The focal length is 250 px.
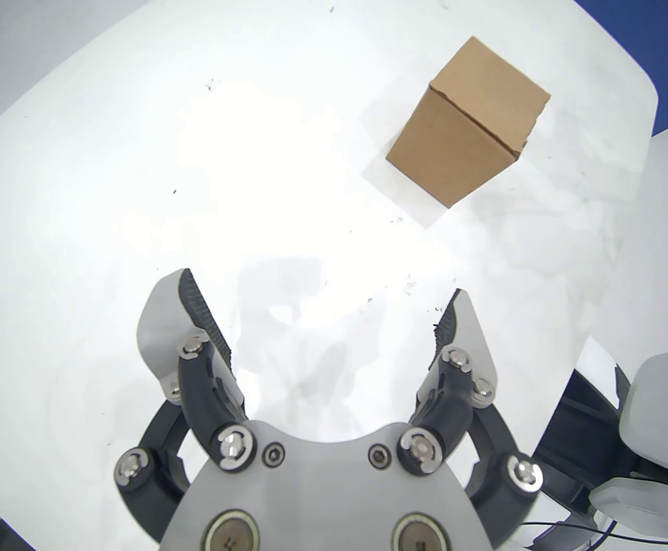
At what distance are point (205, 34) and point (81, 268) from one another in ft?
0.84

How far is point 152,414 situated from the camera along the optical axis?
18.0 cm

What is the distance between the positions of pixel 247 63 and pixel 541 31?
17.31 inches

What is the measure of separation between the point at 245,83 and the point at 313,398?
11.69 inches

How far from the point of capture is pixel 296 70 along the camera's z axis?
0.25 meters

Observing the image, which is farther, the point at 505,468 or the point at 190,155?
the point at 190,155

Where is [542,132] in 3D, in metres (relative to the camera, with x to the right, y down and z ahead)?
(0.267, -0.183, 0.286)

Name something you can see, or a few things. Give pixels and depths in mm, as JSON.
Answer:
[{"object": "carton", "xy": [467, 153], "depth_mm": 188}]

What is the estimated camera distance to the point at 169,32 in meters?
0.23

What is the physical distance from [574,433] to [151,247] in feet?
2.94

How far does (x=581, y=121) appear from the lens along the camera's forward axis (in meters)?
0.30

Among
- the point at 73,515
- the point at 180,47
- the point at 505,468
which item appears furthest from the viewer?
the point at 180,47

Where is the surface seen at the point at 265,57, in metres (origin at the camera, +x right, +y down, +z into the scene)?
(-0.060, -0.228, 0.243)

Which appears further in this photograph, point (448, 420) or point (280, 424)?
point (280, 424)

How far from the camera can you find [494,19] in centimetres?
30.8

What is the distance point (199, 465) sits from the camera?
0.18m

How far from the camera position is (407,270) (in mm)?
230

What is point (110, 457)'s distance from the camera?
17.0 cm
